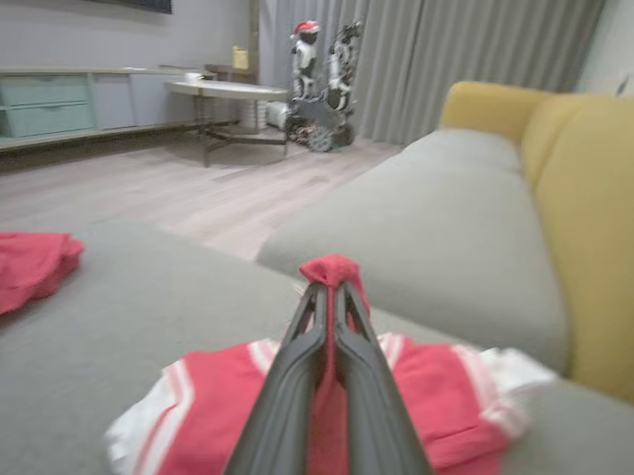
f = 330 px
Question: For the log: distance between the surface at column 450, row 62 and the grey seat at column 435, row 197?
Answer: 283.9 centimetres

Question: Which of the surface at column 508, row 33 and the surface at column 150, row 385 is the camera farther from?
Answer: the surface at column 508, row 33

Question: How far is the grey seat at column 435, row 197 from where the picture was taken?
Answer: 87.0 centimetres

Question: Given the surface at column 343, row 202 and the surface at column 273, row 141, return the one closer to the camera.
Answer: the surface at column 343, row 202

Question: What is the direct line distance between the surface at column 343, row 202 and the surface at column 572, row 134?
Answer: 81.6 centimetres

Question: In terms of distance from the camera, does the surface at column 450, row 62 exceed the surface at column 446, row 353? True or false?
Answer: true

